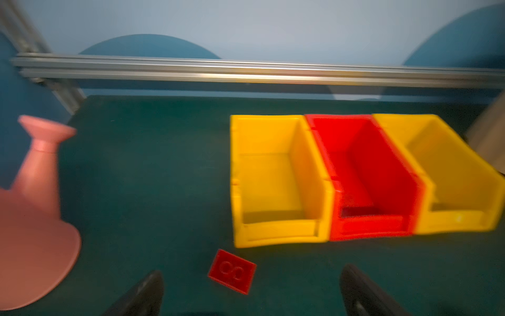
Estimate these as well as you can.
Input: vertical offset, wrist-cam image, gripper line to the small red plastic brick at (x=232, y=270)
Reply in plain English.
Output: About 11.7 centimetres down.
Input: Find the left/right offset of the small red plastic brick at (x=232, y=270) relative to the tips of the gripper. Reply in plain English.
Output: Maybe 2.2 centimetres to the left.
Input: Range to the small red plastic brick at (x=232, y=270)? Reply in plain English.
Output: Looks like 21.5 centimetres.
